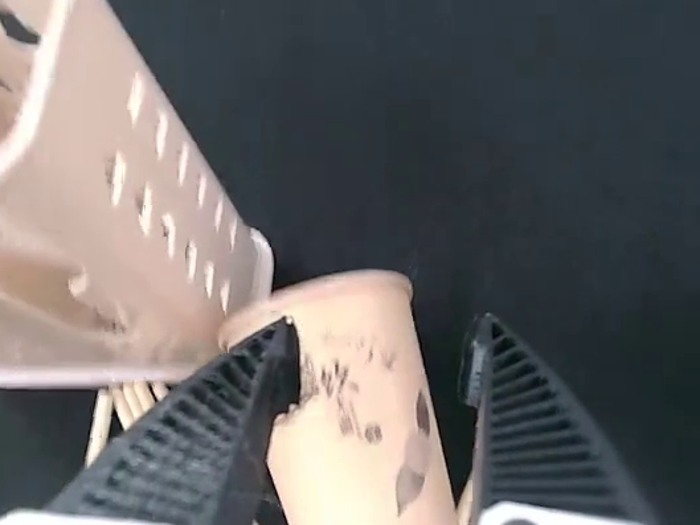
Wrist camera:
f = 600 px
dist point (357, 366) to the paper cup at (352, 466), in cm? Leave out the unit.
2.8
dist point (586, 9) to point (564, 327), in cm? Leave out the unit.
15.5
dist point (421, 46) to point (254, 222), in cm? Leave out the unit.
12.0
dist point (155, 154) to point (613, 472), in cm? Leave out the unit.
13.6
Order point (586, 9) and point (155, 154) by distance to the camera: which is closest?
point (155, 154)
